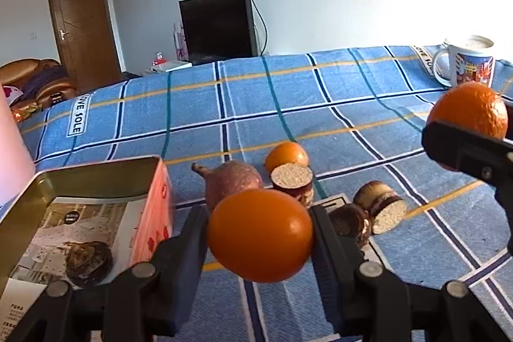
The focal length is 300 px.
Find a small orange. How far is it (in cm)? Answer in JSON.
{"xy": [259, 234], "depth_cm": 9.5}
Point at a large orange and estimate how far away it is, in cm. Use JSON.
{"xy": [469, 105], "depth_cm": 10.6}
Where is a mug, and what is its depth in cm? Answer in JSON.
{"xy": [472, 61], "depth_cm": 36.7}
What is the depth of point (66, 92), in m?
2.727
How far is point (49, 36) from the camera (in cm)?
320.1
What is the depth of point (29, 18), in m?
2.892
